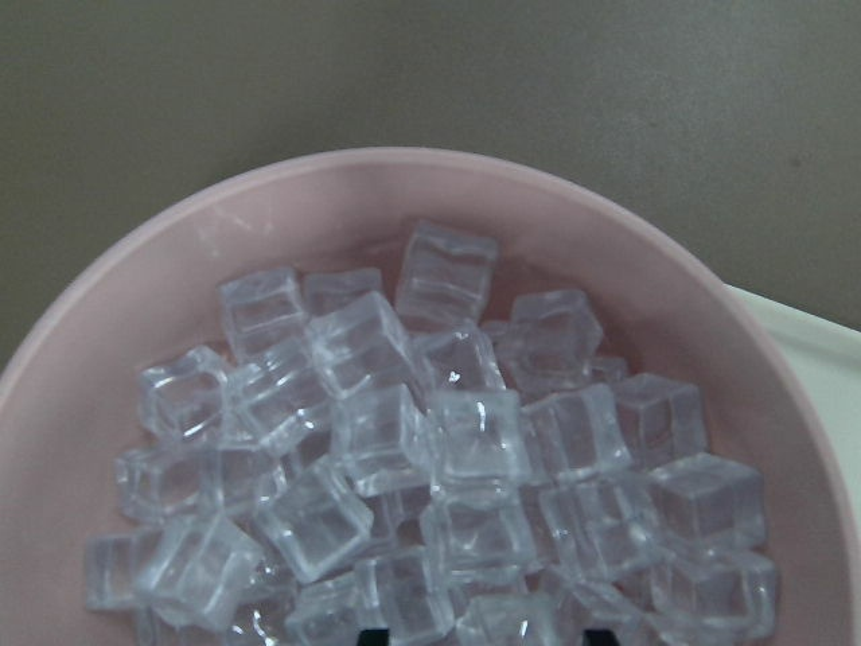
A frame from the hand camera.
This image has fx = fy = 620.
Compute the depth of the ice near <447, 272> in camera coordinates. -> 175 mm
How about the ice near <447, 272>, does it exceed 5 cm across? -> no
